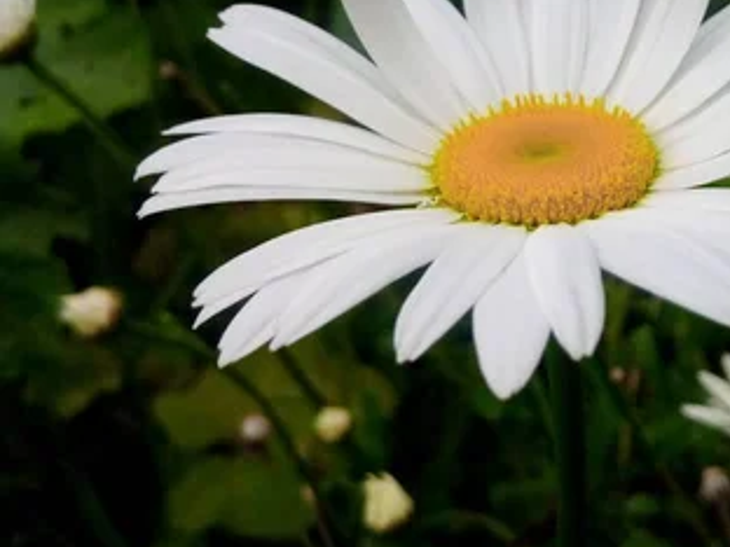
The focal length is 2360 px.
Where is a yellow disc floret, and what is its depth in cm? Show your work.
Pixel: (546, 162)
Edges: (431, 171), (656, 153)
Size in the image = √((656 − 431)² + (171 − 153)²) = 226 px
Actual size ≈ 2.1 cm
Depth = focal length × actual size / size in the image = 2360 × 2.1 / 226 = 21.9 cm
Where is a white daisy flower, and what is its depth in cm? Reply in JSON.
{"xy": [546, 141], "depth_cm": 22.2}
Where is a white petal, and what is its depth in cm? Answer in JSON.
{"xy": [672, 1], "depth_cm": 23.3}
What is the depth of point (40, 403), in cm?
32.3
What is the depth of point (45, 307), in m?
0.32
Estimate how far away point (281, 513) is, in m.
0.31
